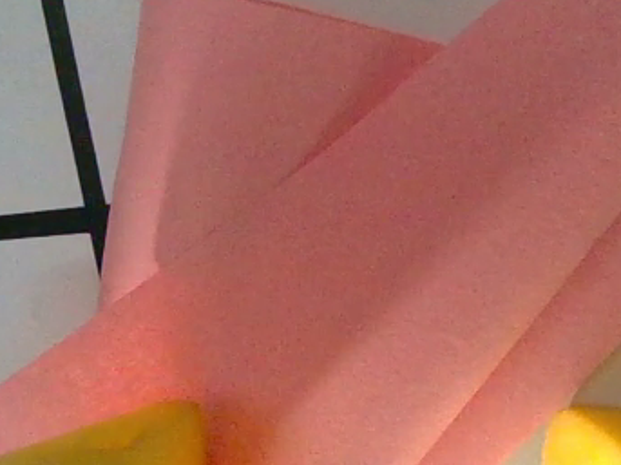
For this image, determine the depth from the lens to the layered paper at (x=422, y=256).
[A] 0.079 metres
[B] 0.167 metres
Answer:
A
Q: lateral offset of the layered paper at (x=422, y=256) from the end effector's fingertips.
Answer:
right by 0.004 metres
